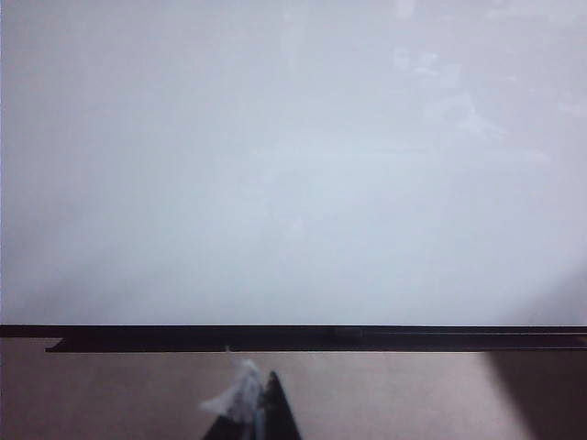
Operator: from the fingertips, is the whiteboard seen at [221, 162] under 16cm away
Return a boolean.
Robot: False
